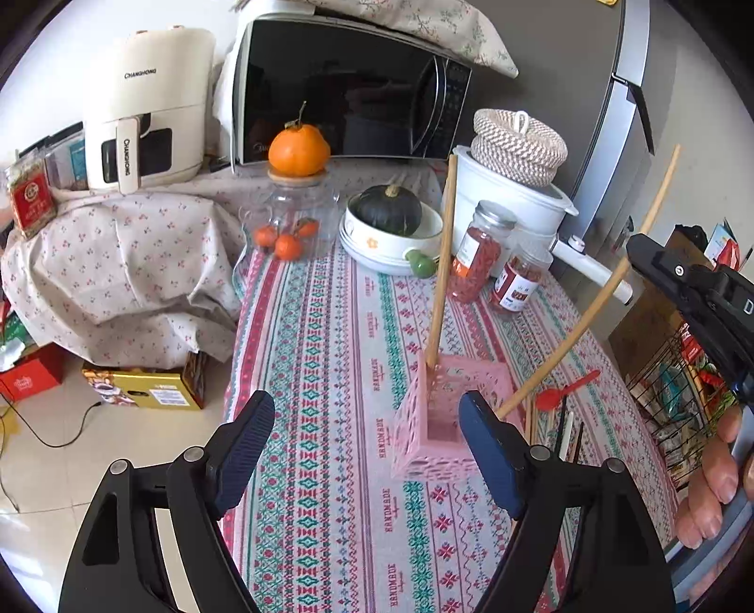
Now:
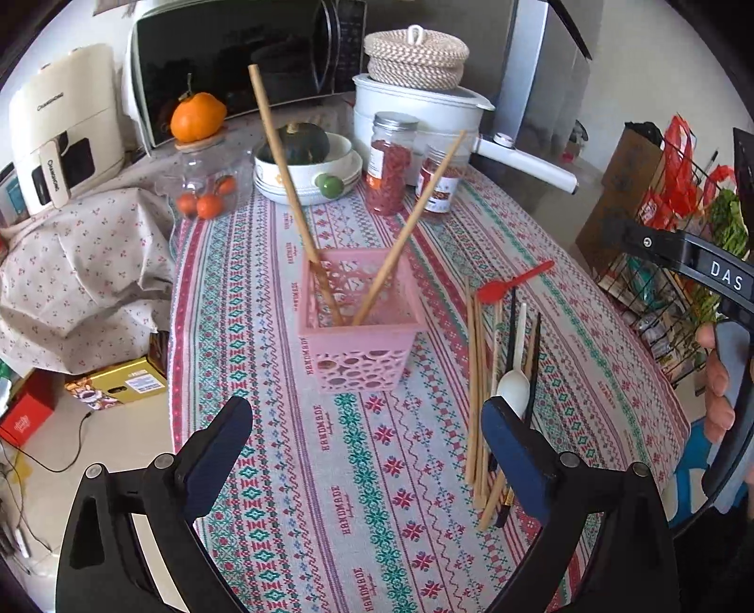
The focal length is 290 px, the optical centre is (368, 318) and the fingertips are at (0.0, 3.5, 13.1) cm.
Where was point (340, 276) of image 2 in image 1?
[443, 378]
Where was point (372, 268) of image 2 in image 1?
[473, 377]
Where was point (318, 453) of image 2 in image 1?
[381, 533]
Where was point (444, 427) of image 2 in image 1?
[493, 521]
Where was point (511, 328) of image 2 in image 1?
[559, 435]
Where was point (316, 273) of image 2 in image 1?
[427, 376]
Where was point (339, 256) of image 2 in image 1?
[451, 363]
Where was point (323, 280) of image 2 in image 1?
[429, 381]
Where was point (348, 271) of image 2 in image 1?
[451, 376]
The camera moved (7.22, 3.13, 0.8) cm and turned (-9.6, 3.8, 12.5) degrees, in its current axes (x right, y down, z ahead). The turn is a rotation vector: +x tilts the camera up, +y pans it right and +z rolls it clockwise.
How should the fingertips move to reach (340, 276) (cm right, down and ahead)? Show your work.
In image 1: (443, 378)
Lens distortion: small
With the camera's turn undone = (443, 378) rotated by (9.6, -3.8, -12.5) degrees = (428, 313)
Disparity in x = 428 - 340 = 88 px
Pixels from centre = 428 - 368 = 60 px
Depth = (focal length * move right - pixels from centre * move ahead) / disparity = (290 * 7.22 - 60 * 0.8) / 88 = (2093.8 - 48) / 88 = 2045.8 / 88 = 23.2 cm
Right of the camera = (x - centre x) * depth / focal length = (340 - 368) * 23.2 / 290 = -2.2 cm
Down from the camera = (y - centre y) * depth / focal length = (276 - 318) * 23.2 / 290 = -3.4 cm
From the fingertips = (right, down, depth) - fingertips = (-2.2, -3.4, 23.2) - (0.0, 3.5, 13.1) = (-2.2, -6.9, 10.1) cm
Would closing now pinch that exact spot? no
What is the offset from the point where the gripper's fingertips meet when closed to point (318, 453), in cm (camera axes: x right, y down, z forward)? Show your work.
In image 1: (381, 533)
Lens distortion: too large to triangulate
Depth by eye ≈ 21.3 cm
Right of the camera ≈ -4.0 cm
Down from the camera ≈ 10.9 cm
From the fingertips = (right, down, depth) - fingertips = (-4.0, 10.9, 21.3) - (0.0, 3.5, 13.1) = (-4.0, 7.4, 8.2) cm
Would closing now pinch that exact spot? no
